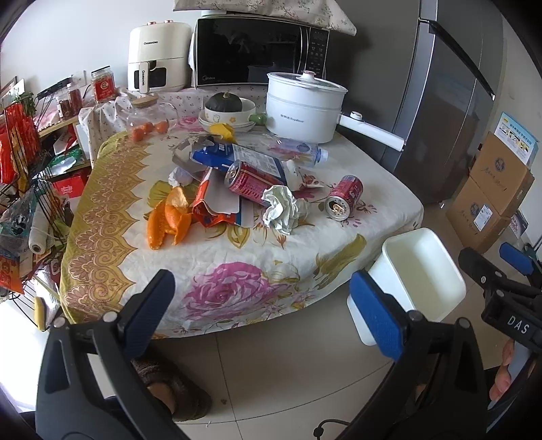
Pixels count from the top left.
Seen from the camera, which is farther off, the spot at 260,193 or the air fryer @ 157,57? air fryer @ 157,57
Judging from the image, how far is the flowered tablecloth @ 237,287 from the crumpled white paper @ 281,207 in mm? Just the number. 128
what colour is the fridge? dark grey
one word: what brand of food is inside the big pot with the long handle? Unknown
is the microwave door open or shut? The microwave door is shut.
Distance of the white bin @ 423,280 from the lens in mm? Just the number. 435
